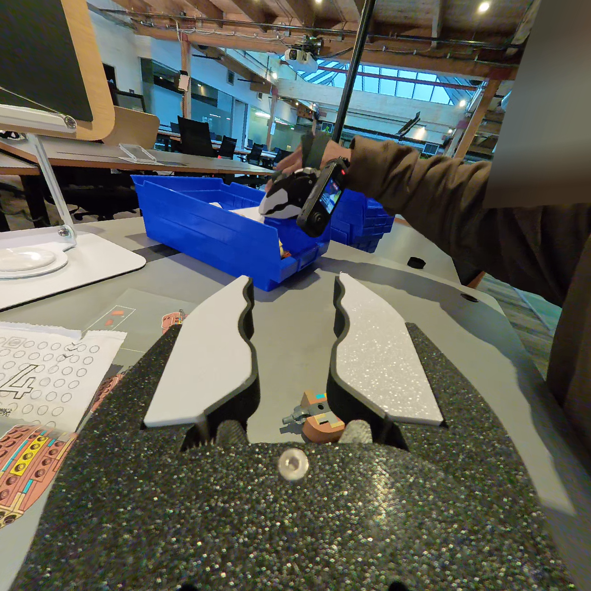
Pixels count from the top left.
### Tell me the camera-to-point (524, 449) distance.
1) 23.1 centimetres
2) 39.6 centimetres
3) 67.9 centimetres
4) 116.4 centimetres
1

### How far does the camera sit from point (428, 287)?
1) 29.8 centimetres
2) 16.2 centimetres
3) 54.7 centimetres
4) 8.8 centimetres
3

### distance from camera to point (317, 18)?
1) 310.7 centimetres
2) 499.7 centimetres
2

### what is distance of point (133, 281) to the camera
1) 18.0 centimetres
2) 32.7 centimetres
2

